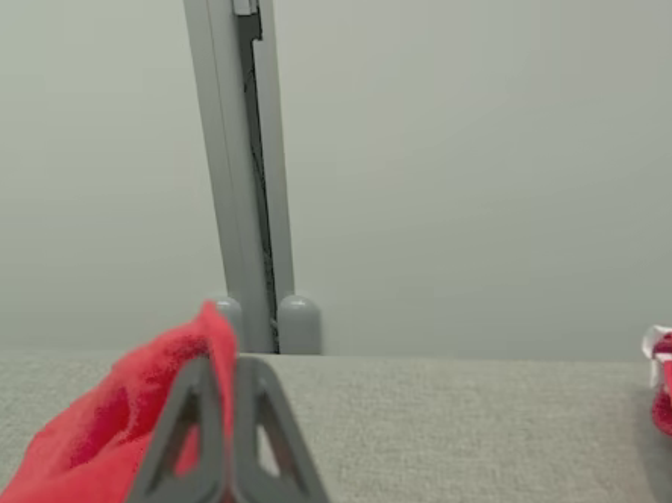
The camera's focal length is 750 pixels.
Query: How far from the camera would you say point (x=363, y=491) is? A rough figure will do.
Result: 280 mm.
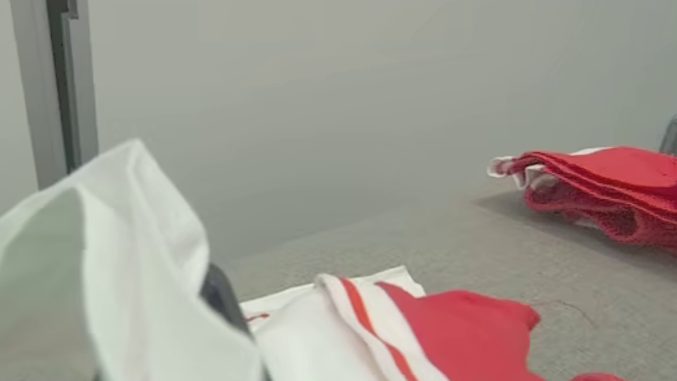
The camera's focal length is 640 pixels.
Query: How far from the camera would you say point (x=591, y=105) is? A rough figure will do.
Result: 1068 mm.
